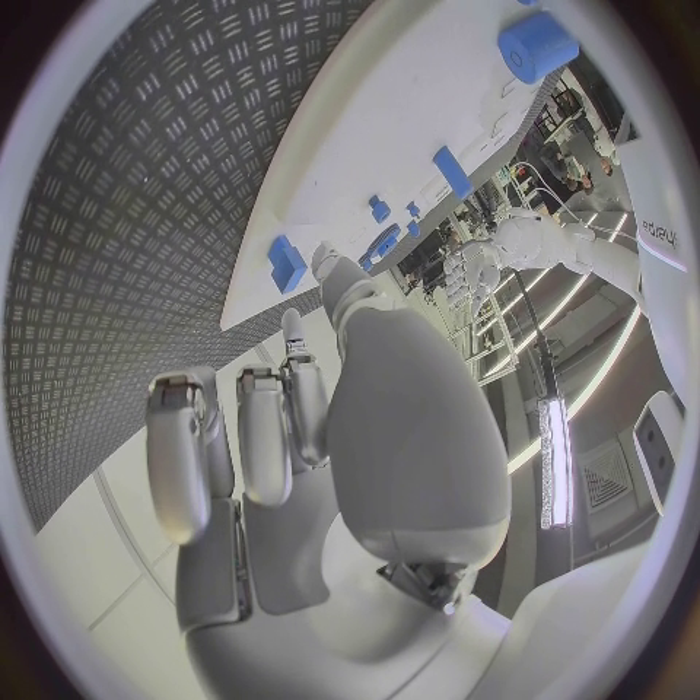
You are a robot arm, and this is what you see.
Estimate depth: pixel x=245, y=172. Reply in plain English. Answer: Pixel x=245, y=172 is at a depth of 7.0 cm.
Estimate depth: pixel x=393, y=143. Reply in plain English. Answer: Pixel x=393, y=143 is at a depth of 8.5 cm.
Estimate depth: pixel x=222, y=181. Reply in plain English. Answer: Pixel x=222, y=181 is at a depth of 6.5 cm.
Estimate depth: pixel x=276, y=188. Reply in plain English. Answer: Pixel x=276, y=188 is at a depth of 8.1 cm.
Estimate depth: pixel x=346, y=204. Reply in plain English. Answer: Pixel x=346, y=204 is at a depth of 12.0 cm.
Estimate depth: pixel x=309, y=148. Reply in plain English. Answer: Pixel x=309, y=148 is at a depth of 6.5 cm.
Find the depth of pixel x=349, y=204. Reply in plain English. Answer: From where the picture was taken, pixel x=349, y=204 is about 12.2 cm away.
